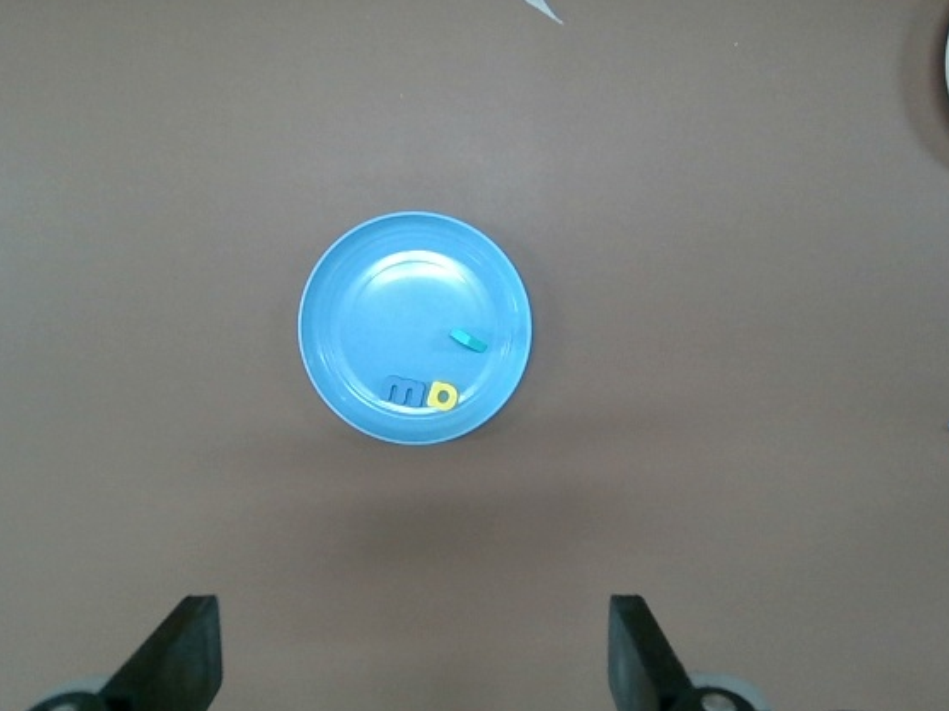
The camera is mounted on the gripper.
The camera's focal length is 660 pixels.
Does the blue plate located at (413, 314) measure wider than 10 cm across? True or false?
True
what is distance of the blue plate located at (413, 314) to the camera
573 mm from the camera.
